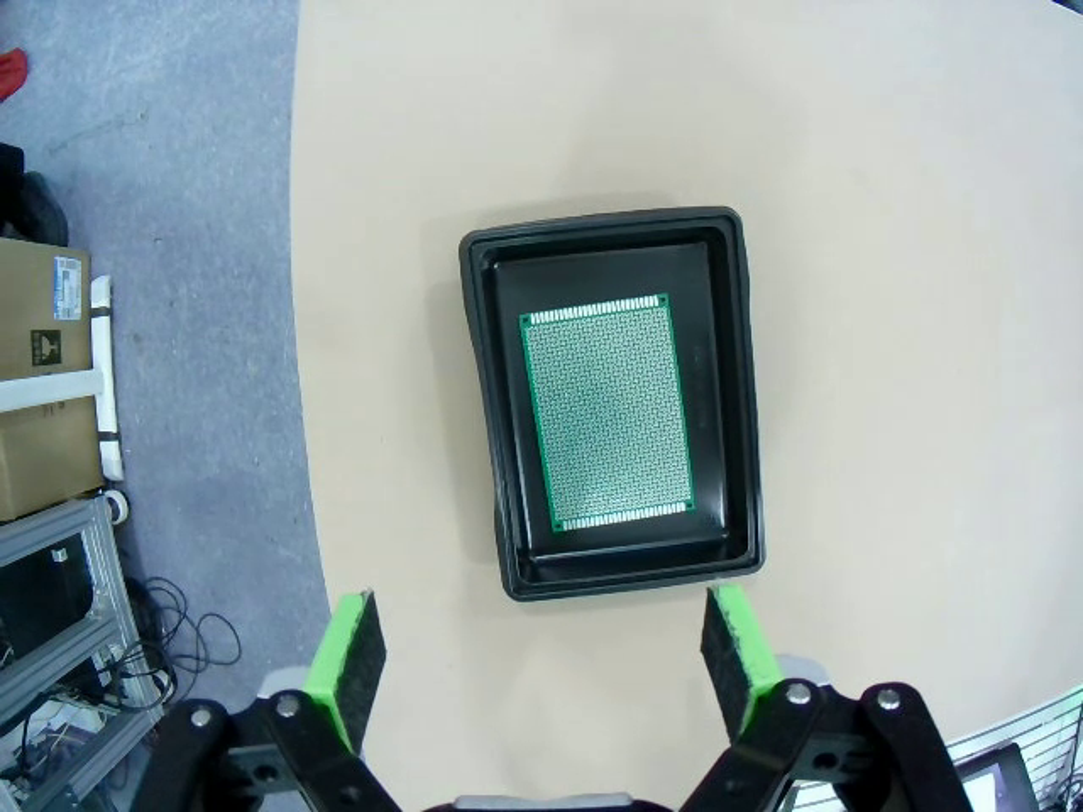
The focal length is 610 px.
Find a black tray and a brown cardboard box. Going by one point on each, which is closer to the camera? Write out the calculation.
Black tray: pixel (682, 254), depth ≈ 30.8 cm
Brown cardboard box: pixel (51, 464), depth ≈ 101.2 cm
Comparison: 30.8 < 101.2
Answer: black tray
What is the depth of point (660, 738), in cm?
35.4
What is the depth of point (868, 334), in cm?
31.8
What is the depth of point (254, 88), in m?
1.105
